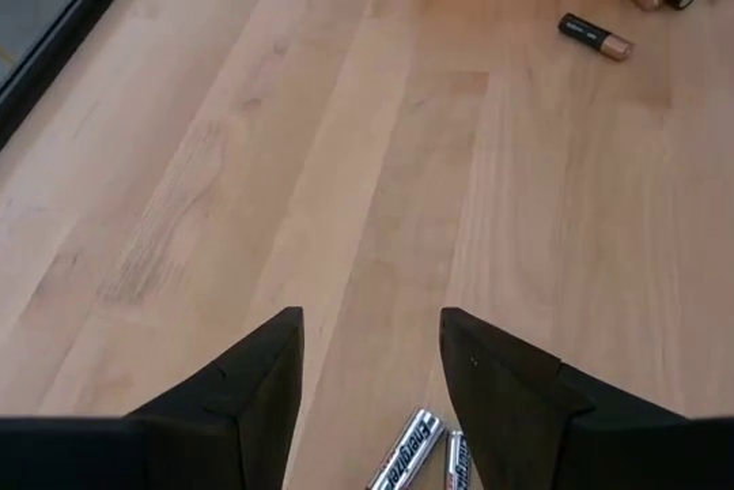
[request] The gripper tips — how far from the silvery Energizer battery seen at x=423, y=429? In centimetres, please. Roughly is fine. Reply in plain English.
[reply] The silvery Energizer battery seen at x=423, y=429 is 9 cm away.
